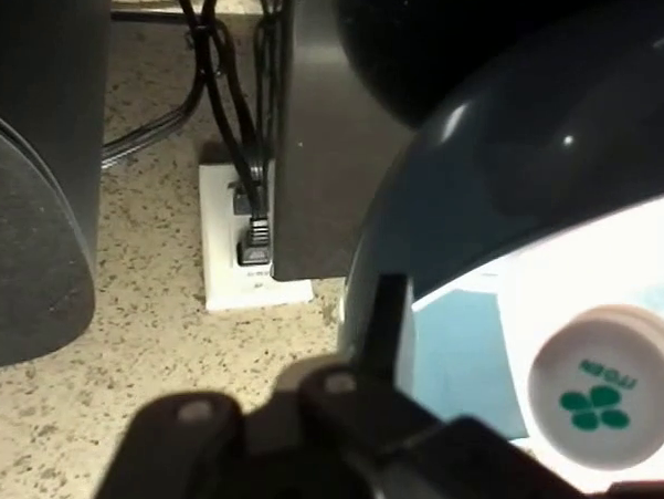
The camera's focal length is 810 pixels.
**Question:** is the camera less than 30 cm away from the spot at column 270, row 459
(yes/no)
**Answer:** yes

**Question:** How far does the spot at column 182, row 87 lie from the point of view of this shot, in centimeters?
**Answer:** 65.2 cm.

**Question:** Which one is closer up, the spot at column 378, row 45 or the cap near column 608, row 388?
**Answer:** That's the cap near column 608, row 388.

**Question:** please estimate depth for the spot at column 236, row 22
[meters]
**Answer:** I'd estimate 0.641 m.

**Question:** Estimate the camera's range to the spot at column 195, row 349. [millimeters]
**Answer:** 576 mm or so.

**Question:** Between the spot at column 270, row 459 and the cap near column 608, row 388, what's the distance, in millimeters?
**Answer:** My estimate is 69 mm.

